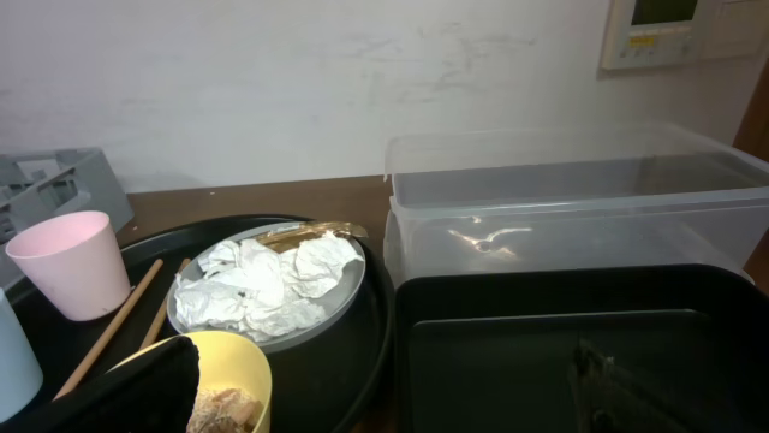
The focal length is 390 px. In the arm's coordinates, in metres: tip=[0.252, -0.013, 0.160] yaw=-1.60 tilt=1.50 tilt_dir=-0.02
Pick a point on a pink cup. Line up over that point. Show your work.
Pink cup: at (65, 251)
Spot straight below the gripper: below the picture
Error right in the picture ≈ -0.271 m
Error up in the picture ≈ 0.199 m
Picture right, in the arm's axes = (cos(yaw), sin(yaw)) = (cos(-1.60), sin(-1.60)) = (-0.029, -1.000)
Picture up, in the arm's axes = (-sin(yaw), cos(yaw)) = (1.000, -0.029)
Move = error right · picture right + error up · picture up = -0.271 · (-0.029, -1.000) + 0.199 · (1.000, -0.029) = (0.207, 0.265) m
Goal = tip + move = (0.252, -0.013) + (0.207, 0.265) = (0.459, 0.252) m
Distance to move = √(0.207² + 0.265²) = 0.336 m
Lined up before moving (within 0.02 m)? 0.336 ≥ 0.02, so no
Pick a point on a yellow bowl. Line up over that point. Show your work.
Yellow bowl: at (233, 365)
Spot straight below the gripper: below the picture
Error right in the picture ≈ -0.117 m
Error up in the picture ≈ 0.124 m
Picture right, in the arm's axes = (cos(yaw), sin(yaw)) = (cos(-1.60), sin(-1.60)) = (-0.029, -1.000)
Picture up, in the arm's axes = (-sin(yaw), cos(yaw)) = (1.000, -0.029)
Move = error right · picture right + error up · picture up = -0.117 · (-0.029, -1.000) + 0.124 · (1.000, -0.029) = (0.127, 0.113) m
Goal = tip + move = (0.252, -0.013) + (0.127, 0.113) = (0.379, 0.100) m
Distance to move = √(0.127² + 0.113²) = 0.170 m
Lined up before moving (within 0.02 m)? 0.170 ≥ 0.02, so no
